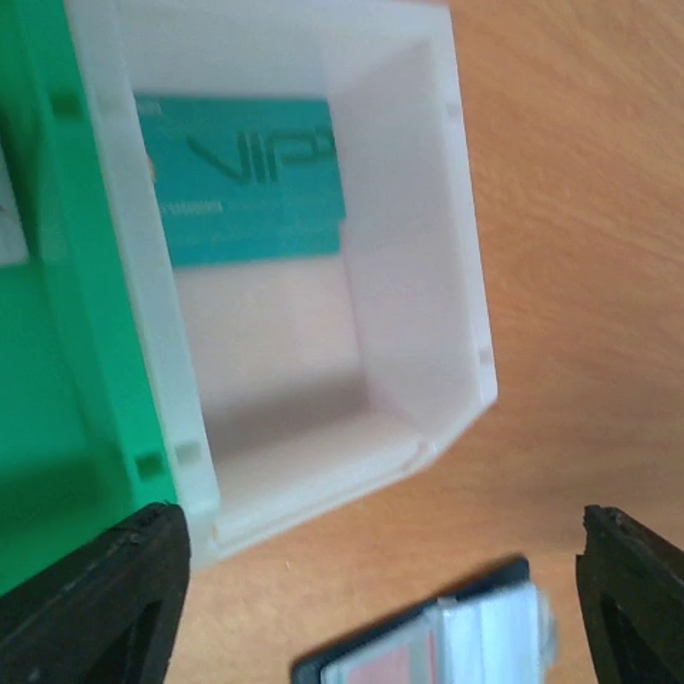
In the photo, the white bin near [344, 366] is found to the left of the gripper.
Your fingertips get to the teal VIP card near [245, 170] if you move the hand 5.6 cm to the left, 3.5 cm up and 15.8 cm forward.
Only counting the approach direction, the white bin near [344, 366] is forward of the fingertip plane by 16.0 cm.
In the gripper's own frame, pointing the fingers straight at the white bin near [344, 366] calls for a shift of 2.0 cm to the left and 5.5 cm down.
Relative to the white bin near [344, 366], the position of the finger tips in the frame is lower.
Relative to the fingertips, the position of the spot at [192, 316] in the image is higher.
